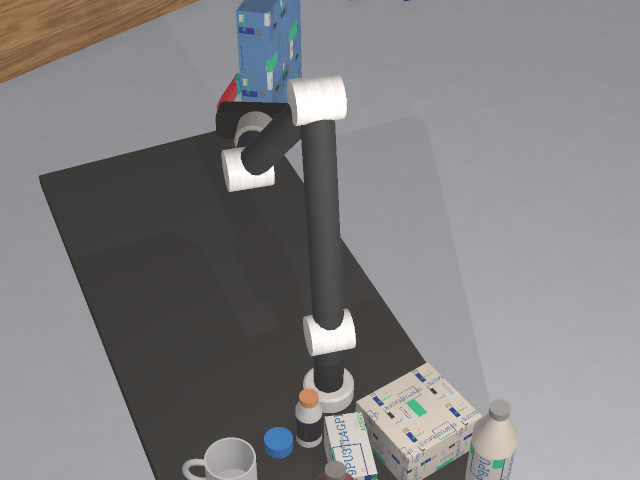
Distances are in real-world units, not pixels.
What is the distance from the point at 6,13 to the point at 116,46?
436 mm

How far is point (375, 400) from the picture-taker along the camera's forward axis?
168.6 cm

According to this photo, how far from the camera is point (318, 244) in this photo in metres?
1.579

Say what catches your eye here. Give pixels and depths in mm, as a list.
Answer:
- box [418, 423]: 1653 mm
- cylinder [278, 442]: 1694 mm

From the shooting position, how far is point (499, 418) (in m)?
1.515

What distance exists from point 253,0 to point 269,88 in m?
0.152

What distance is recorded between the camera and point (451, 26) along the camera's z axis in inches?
154.80

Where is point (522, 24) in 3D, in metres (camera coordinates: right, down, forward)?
(0.756, -0.804, 3.944)

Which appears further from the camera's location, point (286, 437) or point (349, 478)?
point (286, 437)

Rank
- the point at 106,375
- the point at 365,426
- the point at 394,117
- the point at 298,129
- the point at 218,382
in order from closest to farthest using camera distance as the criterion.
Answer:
the point at 298,129
the point at 365,426
the point at 218,382
the point at 106,375
the point at 394,117

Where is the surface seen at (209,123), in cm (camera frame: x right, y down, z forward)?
(-36.4, -38.3, 347.6)

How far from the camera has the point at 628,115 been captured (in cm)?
351.5

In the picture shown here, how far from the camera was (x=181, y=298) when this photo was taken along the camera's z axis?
6.442ft

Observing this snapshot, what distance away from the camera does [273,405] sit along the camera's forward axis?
177.7 cm

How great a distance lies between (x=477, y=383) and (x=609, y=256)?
0.634 meters

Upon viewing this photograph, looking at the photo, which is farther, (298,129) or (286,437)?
(286,437)

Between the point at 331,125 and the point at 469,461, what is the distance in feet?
1.806

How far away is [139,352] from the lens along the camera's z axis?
6.116 ft
